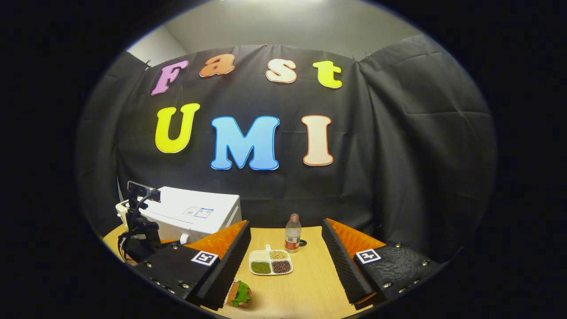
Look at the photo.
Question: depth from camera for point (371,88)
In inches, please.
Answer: 24.9

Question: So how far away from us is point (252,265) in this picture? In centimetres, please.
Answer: 36.9

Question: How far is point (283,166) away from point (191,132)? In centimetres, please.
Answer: 52.4

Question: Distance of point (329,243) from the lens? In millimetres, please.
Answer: 108

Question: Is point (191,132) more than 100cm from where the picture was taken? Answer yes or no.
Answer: No

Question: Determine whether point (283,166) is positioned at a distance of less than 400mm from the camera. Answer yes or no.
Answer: No

